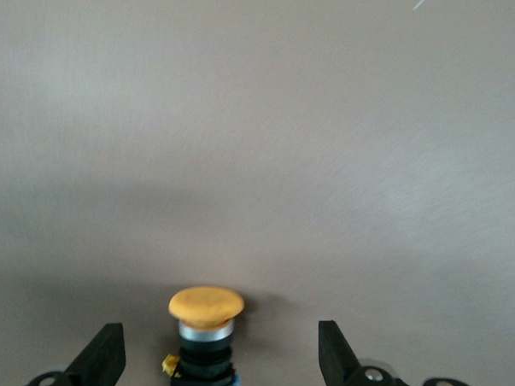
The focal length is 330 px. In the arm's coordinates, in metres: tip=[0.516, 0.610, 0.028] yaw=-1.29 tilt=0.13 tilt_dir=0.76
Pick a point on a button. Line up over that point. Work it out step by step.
Button: at (206, 342)
Going straight down, the gripper lands at: (223, 322)
Gap right in the image ≈ -0.009 m
Gap up in the image ≈ -0.010 m
Image right, in the arm's axes = (cos(yaw), sin(yaw)) = (cos(-1.29), sin(-1.29)) = (0.277, -0.961)
Image up, in the arm's axes = (-sin(yaw), cos(yaw)) = (0.961, 0.277)
Move = gap right × image right + gap up × image up = -0.009 × (0.277, -0.961) + (-0.010) × (0.961, 0.277) = (-0.012, 0.006) m
Target = tip + move = (0.516, 0.610) + (-0.012, 0.006) = (0.504, 0.616) m
Length of the move = √((-0.012)² + 0.006²) = 0.013 m
Lined up before moving (within 0.02 m)? 0.013 < 0.02, so yes
